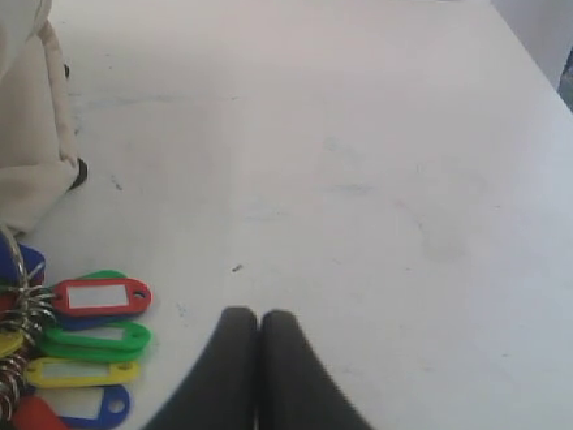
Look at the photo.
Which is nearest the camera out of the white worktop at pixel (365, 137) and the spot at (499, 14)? The white worktop at pixel (365, 137)
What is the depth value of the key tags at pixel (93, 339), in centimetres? 29.6 centimetres
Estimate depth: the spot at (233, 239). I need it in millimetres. 368 millimetres
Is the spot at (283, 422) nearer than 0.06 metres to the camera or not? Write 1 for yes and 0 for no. 0
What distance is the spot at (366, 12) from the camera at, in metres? 0.649 metres
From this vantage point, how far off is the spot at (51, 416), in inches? 10.4 inches
